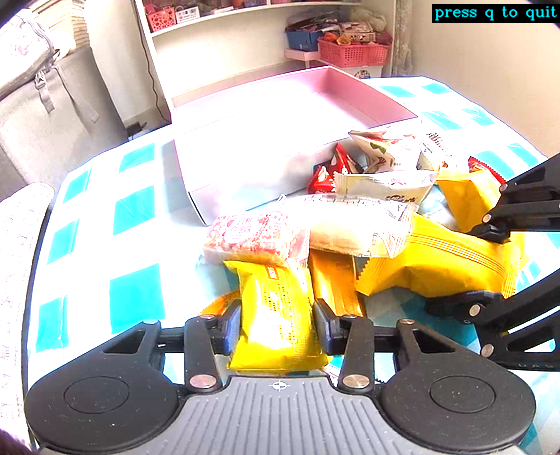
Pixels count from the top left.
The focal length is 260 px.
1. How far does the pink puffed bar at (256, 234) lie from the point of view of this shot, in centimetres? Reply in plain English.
I'd say 17.2cm.
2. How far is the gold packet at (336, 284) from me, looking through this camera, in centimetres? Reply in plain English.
About 17.6cm.
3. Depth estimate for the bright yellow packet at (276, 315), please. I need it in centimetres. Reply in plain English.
Roughly 13.1cm from the viewpoint.
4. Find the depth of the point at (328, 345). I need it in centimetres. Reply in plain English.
9.7cm from the camera.
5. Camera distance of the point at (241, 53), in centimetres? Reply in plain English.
101.1cm.
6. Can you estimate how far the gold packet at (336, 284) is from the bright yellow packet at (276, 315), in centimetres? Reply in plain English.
Around 6.1cm, point to point.
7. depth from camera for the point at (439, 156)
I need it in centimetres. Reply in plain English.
Close to 19.8cm.
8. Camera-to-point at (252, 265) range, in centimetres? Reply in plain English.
Depth: 15.7cm.
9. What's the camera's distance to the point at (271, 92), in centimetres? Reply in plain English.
33.8cm or so.
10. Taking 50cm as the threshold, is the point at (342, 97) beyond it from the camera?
nope
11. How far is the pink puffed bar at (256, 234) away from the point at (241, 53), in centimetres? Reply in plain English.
Straight line: 124.5cm.
